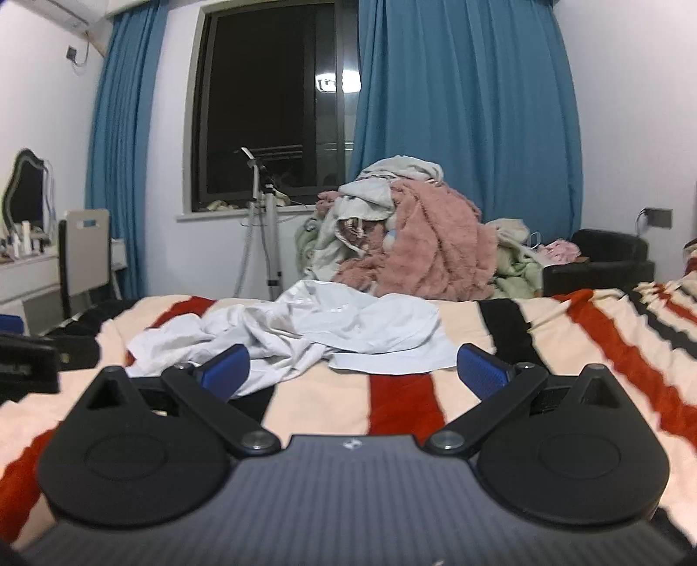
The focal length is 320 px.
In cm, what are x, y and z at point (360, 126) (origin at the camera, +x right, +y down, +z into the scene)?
(3.5, -73.9, 155.2)

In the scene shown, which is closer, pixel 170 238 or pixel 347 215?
pixel 347 215

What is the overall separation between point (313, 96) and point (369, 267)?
117.0cm

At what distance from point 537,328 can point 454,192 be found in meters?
1.02

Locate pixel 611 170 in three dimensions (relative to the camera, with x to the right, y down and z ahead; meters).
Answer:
(1.428, -0.551, 1.311)

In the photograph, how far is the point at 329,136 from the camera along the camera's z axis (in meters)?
1.77

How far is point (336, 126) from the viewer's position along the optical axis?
5.756 feet

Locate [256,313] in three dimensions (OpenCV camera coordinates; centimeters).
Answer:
(-13.5, 6.0, 43.2)

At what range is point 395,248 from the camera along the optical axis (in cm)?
111.0

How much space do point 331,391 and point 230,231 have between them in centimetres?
153.5

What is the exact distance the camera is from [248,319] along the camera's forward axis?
428 mm

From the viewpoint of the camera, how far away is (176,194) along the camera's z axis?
167.8 cm

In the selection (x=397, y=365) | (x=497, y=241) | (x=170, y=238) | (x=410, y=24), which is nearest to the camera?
(x=397, y=365)

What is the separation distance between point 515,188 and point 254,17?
1.97 meters

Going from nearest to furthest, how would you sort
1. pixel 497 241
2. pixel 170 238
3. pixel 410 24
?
pixel 497 241, pixel 410 24, pixel 170 238

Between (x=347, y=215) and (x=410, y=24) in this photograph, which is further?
(x=410, y=24)

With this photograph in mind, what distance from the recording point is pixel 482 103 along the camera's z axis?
1518 millimetres

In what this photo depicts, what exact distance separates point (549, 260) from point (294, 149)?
4.830 feet

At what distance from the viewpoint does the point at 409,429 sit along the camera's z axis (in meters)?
0.31

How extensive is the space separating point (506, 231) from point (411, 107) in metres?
0.81

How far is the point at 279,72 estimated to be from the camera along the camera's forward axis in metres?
1.67

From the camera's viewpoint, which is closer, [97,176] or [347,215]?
[347,215]

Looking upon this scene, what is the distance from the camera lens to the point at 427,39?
1.46 meters
